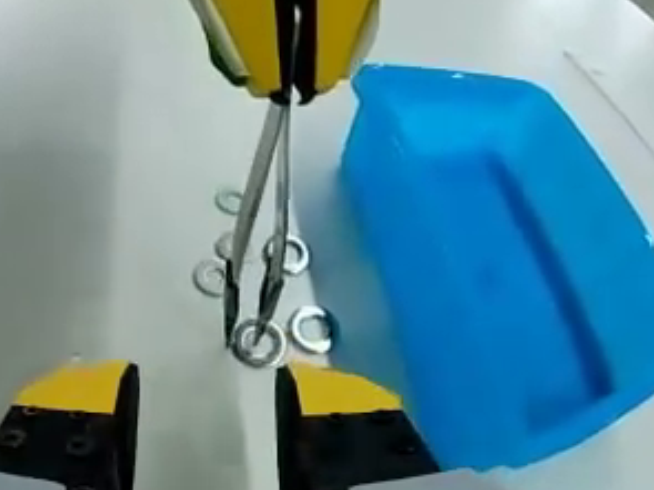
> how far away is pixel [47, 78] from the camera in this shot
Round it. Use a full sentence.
Measured from the camera, pixel [47, 78] is 22 centimetres away.
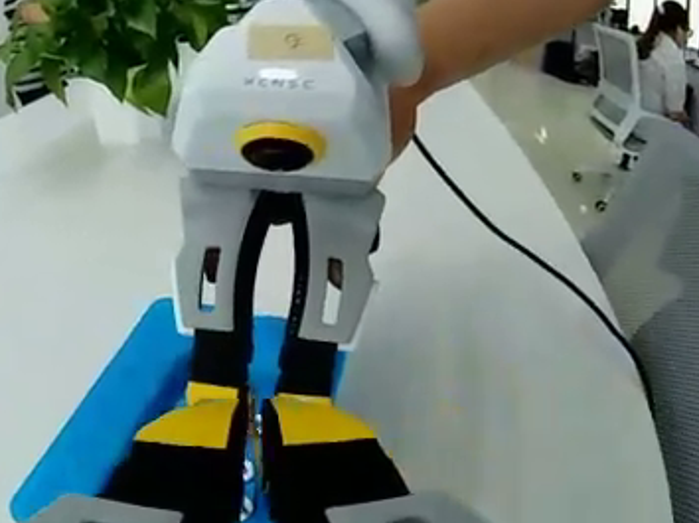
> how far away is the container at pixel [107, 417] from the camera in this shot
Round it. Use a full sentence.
Measured from the camera, the container at pixel [107, 417] is 19 centimetres away.
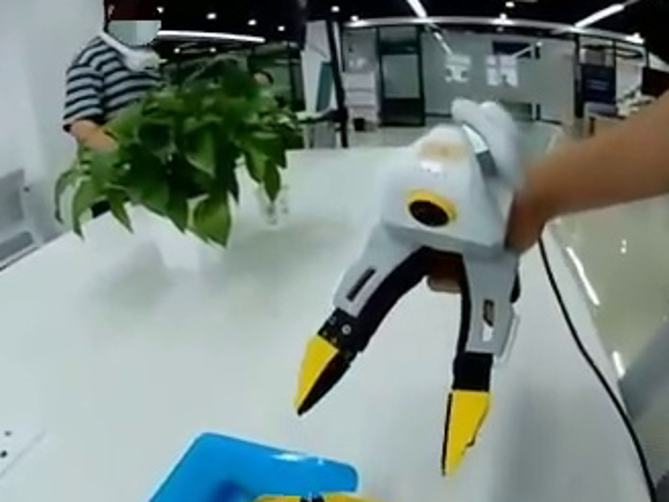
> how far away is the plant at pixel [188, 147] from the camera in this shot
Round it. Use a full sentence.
Measured from the camera, the plant at pixel [188, 147] is 56 centimetres away.
